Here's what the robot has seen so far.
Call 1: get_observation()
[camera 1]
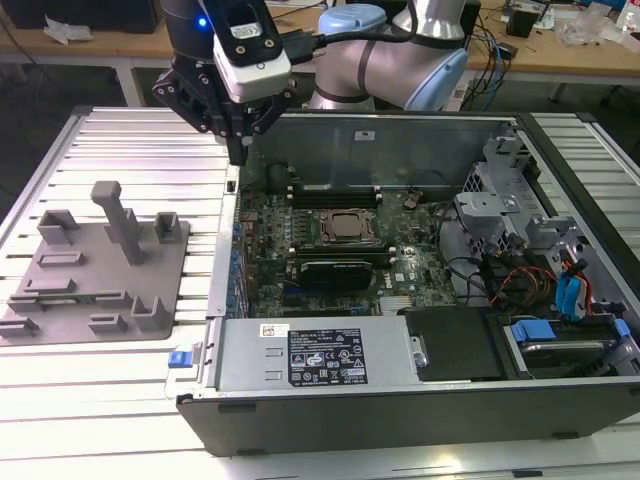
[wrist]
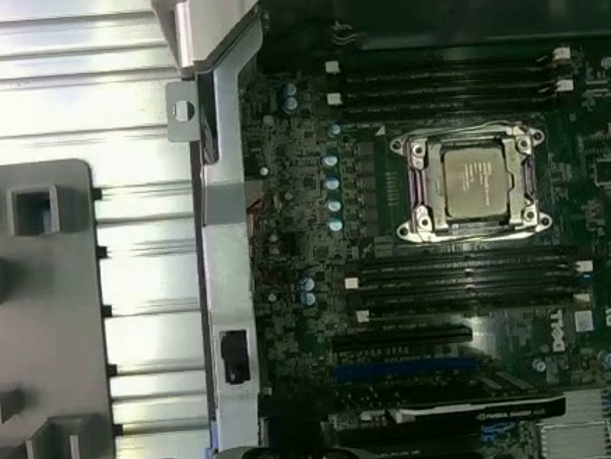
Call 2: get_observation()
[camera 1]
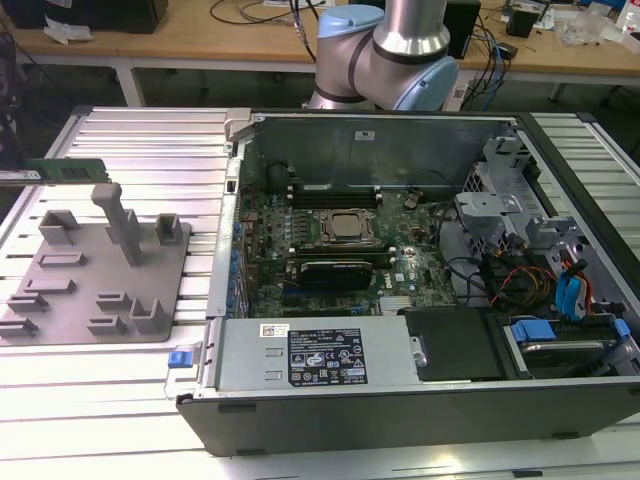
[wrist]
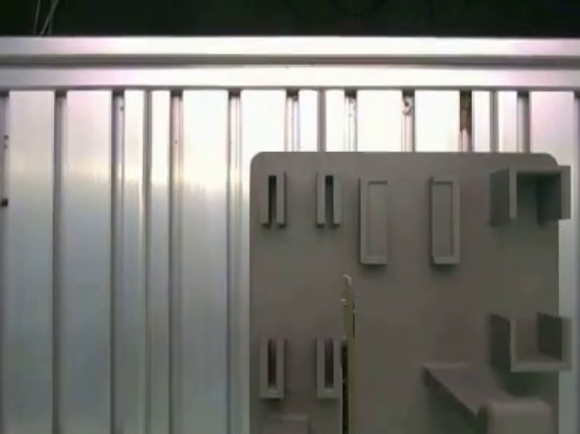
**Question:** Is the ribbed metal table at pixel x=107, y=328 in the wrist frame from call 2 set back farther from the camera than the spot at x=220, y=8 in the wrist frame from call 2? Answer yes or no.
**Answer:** no

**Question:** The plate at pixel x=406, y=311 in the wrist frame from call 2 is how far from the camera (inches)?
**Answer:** 15.5 inches

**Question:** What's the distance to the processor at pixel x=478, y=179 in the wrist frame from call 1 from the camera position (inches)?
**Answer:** 14.3 inches

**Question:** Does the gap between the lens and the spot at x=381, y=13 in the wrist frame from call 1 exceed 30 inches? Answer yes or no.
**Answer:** no

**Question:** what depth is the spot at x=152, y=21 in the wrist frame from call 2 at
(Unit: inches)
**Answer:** 50.2 inches

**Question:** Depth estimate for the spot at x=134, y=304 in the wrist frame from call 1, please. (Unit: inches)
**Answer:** 14.4 inches

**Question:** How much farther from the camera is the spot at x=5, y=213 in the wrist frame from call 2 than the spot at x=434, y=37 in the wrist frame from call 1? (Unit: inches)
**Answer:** 2.2 inches

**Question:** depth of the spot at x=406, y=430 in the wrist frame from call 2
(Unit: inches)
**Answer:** 15.3 inches

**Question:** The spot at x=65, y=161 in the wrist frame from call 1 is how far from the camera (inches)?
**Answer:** 14.0 inches

